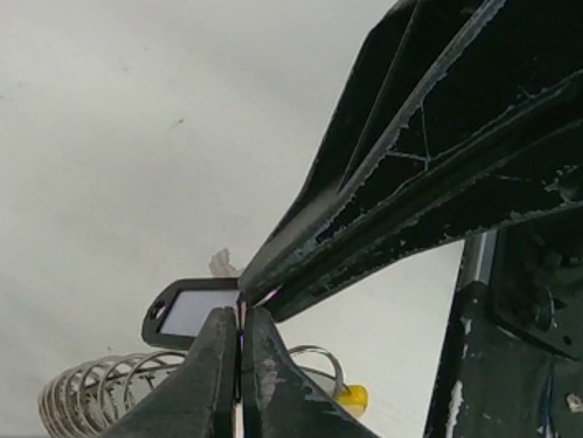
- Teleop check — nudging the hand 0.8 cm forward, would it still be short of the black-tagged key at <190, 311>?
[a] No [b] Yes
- b
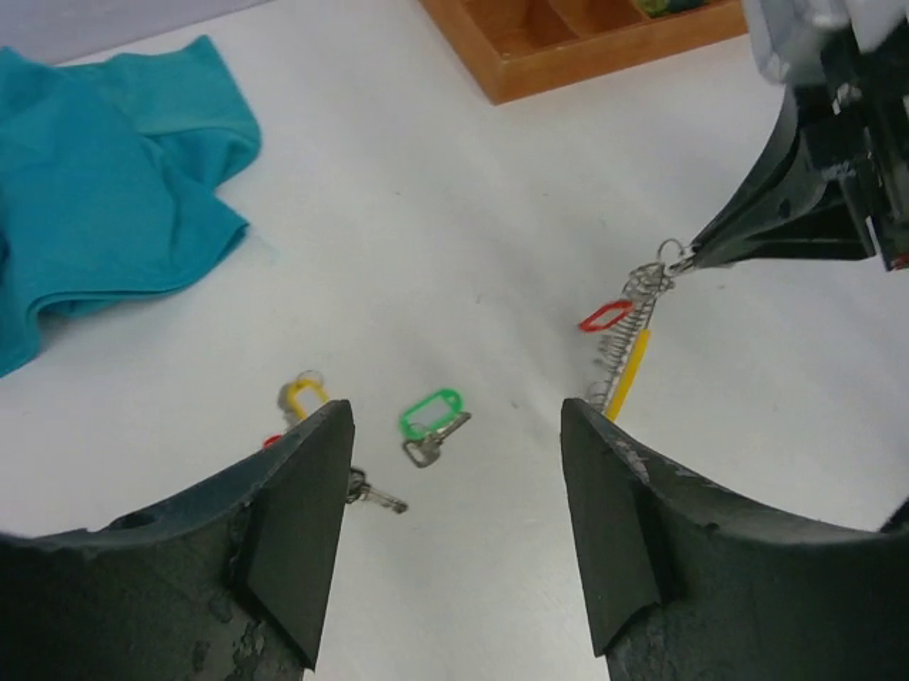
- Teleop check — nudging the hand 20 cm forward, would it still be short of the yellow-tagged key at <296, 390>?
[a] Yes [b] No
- b
